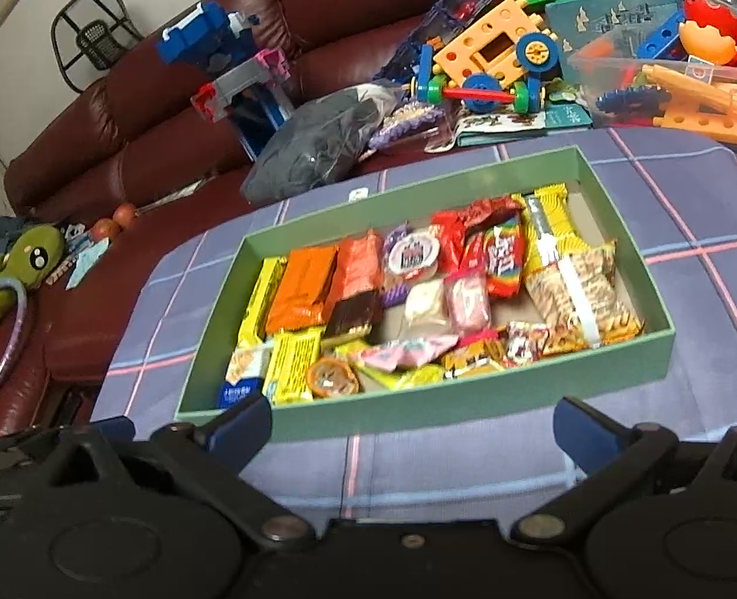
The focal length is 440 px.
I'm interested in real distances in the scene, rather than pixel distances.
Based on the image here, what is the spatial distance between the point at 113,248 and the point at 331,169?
2.685 feet

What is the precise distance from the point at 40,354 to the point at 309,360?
1045 millimetres

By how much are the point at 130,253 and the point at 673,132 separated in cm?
116.1

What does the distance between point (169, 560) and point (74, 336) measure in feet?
3.61

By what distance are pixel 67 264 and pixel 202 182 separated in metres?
0.59

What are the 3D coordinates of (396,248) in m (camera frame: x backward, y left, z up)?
(-0.412, -0.026, 0.049)

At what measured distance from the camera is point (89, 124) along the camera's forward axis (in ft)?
4.03

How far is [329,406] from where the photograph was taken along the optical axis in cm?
29.5

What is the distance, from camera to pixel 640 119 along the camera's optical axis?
1.721ft

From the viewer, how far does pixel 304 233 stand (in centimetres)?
48.6

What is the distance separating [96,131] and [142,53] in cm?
34.1

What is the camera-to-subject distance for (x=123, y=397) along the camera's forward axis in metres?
0.49

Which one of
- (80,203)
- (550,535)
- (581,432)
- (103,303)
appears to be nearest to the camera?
(550,535)

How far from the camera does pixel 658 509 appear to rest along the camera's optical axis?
51mm

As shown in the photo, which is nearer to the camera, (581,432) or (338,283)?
(581,432)

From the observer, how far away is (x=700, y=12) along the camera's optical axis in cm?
36.8

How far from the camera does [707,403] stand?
22.4 cm

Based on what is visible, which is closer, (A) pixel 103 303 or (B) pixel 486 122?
(B) pixel 486 122

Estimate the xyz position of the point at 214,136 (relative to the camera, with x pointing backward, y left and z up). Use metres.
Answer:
(-1.073, 0.423, 0.433)

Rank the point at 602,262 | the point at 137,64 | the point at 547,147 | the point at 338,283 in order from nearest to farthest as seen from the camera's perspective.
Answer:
the point at 602,262 → the point at 338,283 → the point at 547,147 → the point at 137,64

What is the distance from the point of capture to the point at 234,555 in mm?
50

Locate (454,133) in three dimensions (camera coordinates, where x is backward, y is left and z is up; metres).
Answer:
(-0.669, -0.138, 0.272)

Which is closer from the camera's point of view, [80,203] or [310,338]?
[310,338]
